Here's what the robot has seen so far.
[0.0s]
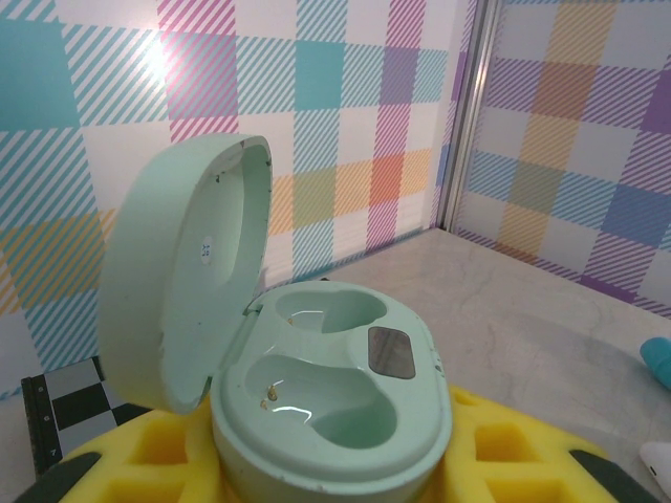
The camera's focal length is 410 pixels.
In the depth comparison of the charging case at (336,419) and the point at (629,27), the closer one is the charging case at (336,419).
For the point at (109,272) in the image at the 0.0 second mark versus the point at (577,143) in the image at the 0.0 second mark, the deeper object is the point at (577,143) in the image at the 0.0 second mark.
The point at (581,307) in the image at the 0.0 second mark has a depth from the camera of 634 millimeters.
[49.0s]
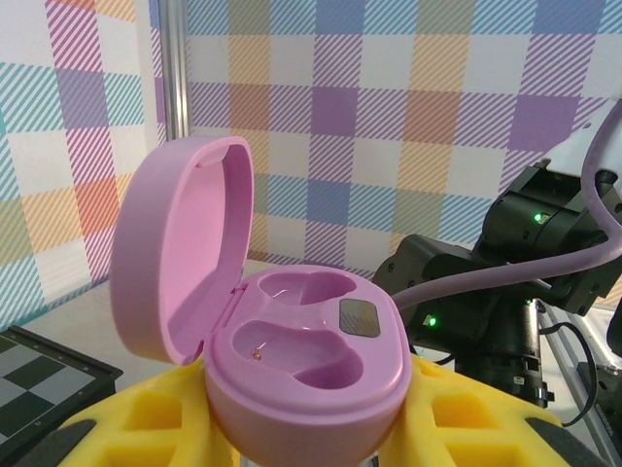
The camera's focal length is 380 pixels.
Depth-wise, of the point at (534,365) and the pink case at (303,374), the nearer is the pink case at (303,374).
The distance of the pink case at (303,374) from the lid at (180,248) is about 37 millimeters.
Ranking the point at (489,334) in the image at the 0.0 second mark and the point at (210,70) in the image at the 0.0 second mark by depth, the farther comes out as the point at (489,334) in the image at the 0.0 second mark.
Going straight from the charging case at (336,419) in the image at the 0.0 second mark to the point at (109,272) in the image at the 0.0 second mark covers 42 millimeters.
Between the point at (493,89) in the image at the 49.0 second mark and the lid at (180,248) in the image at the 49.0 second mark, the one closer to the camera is the lid at (180,248) in the image at the 49.0 second mark.
